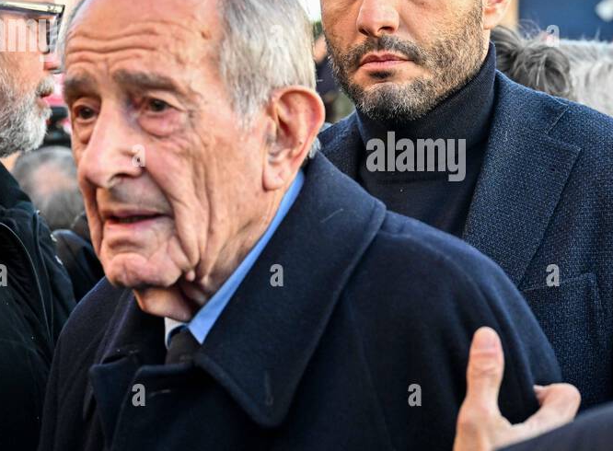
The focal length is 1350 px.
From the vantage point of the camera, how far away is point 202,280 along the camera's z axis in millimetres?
2149

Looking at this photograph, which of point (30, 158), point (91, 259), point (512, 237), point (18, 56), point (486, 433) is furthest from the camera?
point (30, 158)

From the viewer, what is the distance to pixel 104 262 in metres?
2.14

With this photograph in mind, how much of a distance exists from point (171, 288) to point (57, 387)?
1.28ft

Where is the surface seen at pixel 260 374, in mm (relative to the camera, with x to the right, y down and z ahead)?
(-67, 220, 2014)

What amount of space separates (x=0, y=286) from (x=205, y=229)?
1.28 m

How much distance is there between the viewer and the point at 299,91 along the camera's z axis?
2.17m

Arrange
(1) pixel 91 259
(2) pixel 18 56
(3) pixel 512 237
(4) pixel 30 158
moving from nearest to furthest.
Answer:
(3) pixel 512 237 < (2) pixel 18 56 < (1) pixel 91 259 < (4) pixel 30 158

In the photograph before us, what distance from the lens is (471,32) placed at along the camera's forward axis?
3046 millimetres

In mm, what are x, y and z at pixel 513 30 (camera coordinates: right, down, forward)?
(642, -607, 4150)

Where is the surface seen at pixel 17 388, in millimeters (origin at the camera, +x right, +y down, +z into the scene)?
(-641, 363, 3066)

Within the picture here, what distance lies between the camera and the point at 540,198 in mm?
2768

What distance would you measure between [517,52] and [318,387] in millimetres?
1988

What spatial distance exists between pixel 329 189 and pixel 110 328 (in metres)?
0.48

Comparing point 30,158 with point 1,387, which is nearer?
point 1,387

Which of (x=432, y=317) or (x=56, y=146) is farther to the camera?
(x=56, y=146)

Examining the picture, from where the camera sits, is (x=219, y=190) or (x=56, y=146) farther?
(x=56, y=146)

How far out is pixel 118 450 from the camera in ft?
6.81

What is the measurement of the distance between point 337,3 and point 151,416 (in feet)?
4.41

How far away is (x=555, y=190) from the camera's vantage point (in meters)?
2.77

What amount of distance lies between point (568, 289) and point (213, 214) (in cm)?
87

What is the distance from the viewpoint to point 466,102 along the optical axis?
300 centimetres

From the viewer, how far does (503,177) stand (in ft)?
9.24
